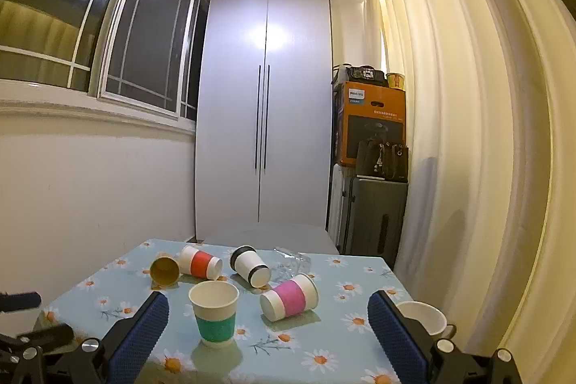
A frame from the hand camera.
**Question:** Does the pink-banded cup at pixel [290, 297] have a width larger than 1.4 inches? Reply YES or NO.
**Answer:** YES

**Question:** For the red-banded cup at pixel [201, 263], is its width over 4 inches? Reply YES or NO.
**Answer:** NO

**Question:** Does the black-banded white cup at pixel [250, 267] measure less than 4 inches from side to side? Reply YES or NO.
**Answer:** YES

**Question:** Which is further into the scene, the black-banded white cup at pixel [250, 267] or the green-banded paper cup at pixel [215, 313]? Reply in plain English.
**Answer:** That would be the black-banded white cup.

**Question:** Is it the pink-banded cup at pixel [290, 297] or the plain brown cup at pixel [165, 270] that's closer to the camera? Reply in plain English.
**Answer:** The pink-banded cup, I think.

